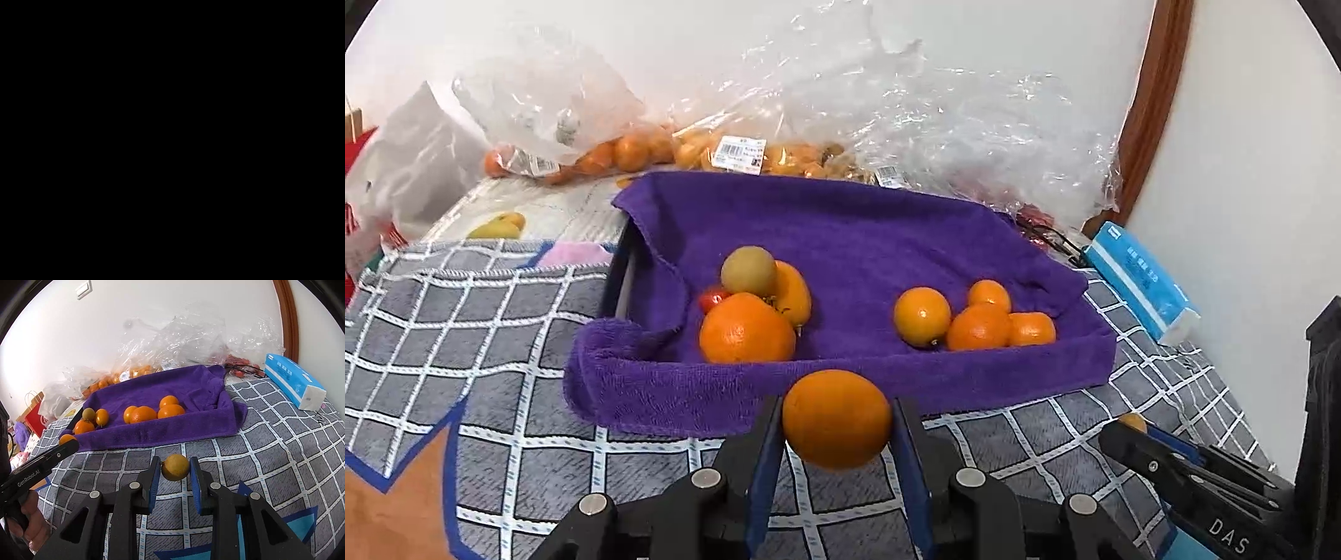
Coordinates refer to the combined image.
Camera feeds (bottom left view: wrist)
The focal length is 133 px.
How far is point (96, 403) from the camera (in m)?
0.322
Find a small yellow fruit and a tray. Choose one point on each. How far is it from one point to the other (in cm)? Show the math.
Small yellow fruit: at (176, 466), depth ≈ 10.7 cm
Tray: at (164, 383), depth ≈ 33.0 cm
Offset across the image ≈ 14.7 cm
Depth offset = 33.0 - 10.7 = 22.3 cm
Total distance = √(offset across the image² + depth offset²) = √(14.7² + 22.3²) = 26.7 cm
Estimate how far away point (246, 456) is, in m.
0.138
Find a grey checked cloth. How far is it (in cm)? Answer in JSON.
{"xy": [269, 441], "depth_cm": 13.6}
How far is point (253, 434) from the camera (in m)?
0.156
